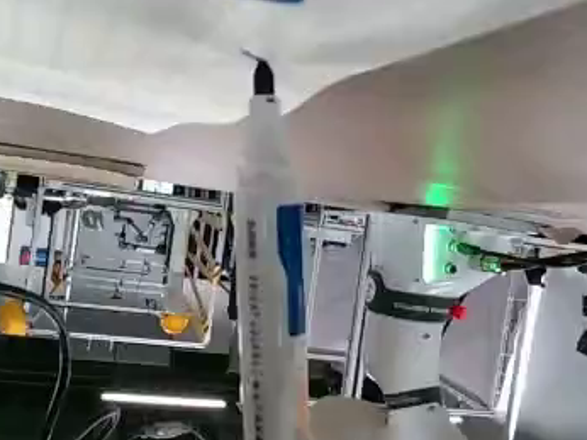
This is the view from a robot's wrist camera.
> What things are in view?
A marker, a pale cloth-like surface, a metal frame, a white machine with a green light, dark cables and some yellow parts.
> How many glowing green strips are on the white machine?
One
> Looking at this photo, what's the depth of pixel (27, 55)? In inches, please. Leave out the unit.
6.0
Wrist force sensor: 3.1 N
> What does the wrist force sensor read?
3.1 N
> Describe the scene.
The view looks upside down, with a pale surface across the top of the photo and a white and blue marker with a dark tip near the middle. Behind it are a metal frame with some yellow parts and a white machine that looks like a robot arm, with a glowing green light. The background looks like a lab or workshop.
